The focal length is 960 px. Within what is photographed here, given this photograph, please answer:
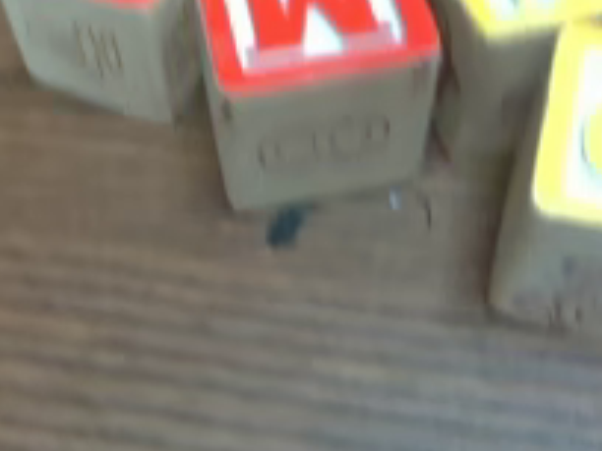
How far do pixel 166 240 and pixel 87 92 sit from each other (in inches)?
1.26

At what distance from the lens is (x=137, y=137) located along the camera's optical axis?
0.164 m

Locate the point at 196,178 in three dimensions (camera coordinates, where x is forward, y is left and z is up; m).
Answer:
(0.160, 0.018, 0.008)

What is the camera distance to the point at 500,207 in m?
0.157

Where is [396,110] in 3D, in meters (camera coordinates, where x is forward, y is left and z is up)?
(0.141, -0.013, 0.016)

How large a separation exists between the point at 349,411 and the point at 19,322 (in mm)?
52

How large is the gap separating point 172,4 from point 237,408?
0.200 feet

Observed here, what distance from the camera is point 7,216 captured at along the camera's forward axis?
156 millimetres

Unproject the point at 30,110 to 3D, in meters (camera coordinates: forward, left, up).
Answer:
(0.167, 0.048, 0.021)

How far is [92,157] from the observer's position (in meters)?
0.162

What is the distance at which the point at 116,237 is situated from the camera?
15.4cm

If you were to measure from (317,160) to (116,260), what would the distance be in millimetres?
35

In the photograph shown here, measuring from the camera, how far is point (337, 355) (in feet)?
0.474

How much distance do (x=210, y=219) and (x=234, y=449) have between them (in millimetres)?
38

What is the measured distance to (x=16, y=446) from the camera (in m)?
0.136

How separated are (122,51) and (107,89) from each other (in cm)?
1.4

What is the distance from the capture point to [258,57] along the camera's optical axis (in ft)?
0.434

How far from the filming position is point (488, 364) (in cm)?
14.4
